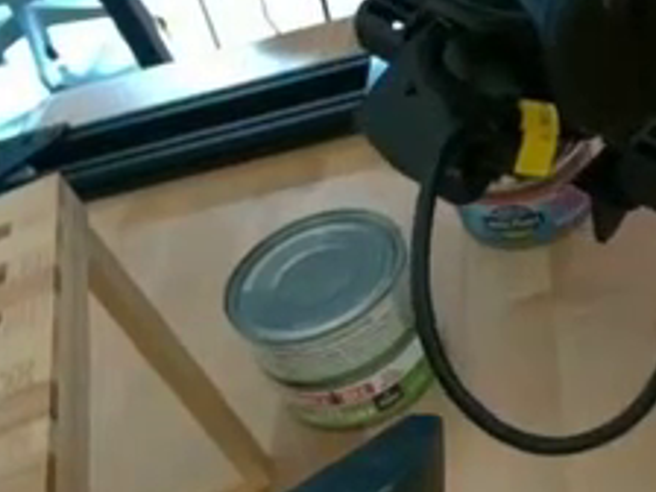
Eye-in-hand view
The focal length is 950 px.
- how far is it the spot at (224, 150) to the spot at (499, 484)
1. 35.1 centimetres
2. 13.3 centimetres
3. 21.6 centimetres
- 1.
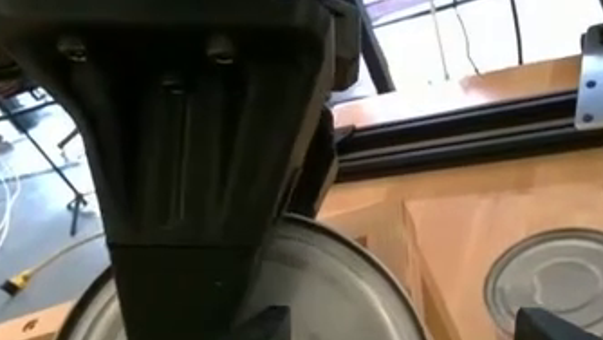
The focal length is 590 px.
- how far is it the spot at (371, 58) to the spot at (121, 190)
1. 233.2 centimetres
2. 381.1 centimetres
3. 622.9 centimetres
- 1.
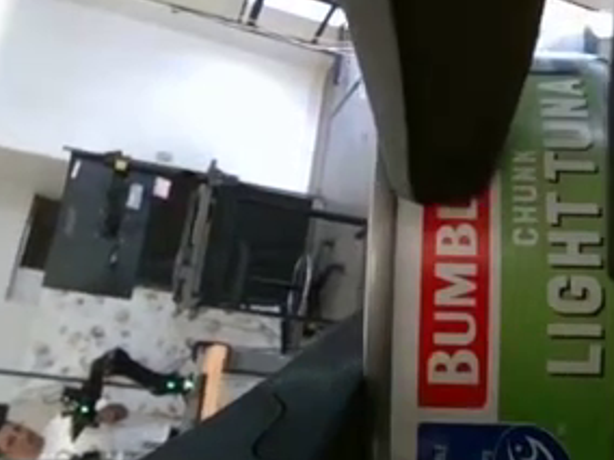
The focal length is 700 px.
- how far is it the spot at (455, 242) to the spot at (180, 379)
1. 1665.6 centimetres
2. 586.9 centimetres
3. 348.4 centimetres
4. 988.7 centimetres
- 3.
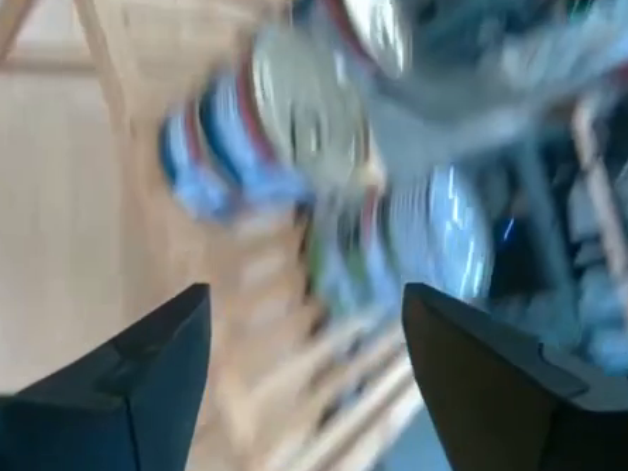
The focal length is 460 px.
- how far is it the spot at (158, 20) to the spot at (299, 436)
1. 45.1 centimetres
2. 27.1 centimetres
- 2.
